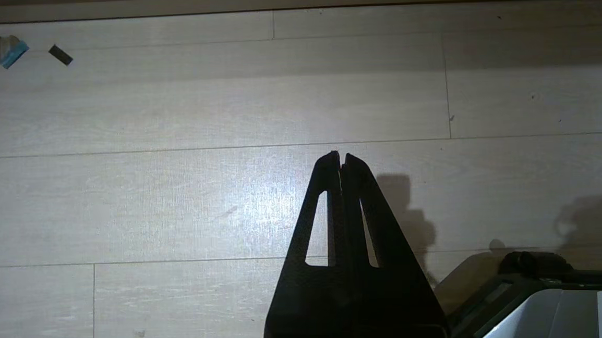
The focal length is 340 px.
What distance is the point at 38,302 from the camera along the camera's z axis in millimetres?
604

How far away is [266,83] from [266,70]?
0.079ft

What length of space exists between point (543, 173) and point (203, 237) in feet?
1.993

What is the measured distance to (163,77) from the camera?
0.628m

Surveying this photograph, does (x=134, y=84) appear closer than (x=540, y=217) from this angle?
No

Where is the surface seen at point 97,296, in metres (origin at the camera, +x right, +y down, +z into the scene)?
(-0.357, 0.224, 0.597)

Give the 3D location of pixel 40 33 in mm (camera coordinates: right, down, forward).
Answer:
(-483, -252, 647)

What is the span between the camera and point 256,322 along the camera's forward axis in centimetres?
57.4

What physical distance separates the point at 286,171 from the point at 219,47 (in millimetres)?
259

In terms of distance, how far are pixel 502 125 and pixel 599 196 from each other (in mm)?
208

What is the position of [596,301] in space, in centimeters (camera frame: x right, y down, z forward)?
(29.5, 13.3, 32.4)

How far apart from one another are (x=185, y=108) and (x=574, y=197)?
705 millimetres

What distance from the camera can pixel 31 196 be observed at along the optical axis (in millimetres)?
623

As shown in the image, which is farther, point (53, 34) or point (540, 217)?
point (53, 34)

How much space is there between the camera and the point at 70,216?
2.018ft

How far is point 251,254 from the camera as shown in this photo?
0.588m

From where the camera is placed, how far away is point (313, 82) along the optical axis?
24.13 inches

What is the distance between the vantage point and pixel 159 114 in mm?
622

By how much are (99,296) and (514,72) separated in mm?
836

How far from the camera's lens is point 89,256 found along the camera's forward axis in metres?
0.605
